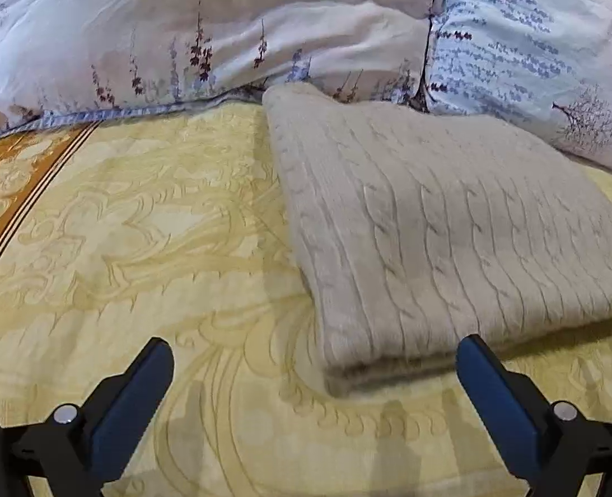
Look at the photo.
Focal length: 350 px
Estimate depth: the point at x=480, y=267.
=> 0.142 meters
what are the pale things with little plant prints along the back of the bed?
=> pillows
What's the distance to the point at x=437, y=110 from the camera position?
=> 0.320 meters
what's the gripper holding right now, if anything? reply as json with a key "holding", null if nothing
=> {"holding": null}
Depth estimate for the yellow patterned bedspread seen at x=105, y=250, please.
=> 0.172 meters
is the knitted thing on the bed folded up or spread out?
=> folded up
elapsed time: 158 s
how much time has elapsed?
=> 158 seconds have elapsed.
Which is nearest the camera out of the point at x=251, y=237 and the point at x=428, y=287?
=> the point at x=428, y=287
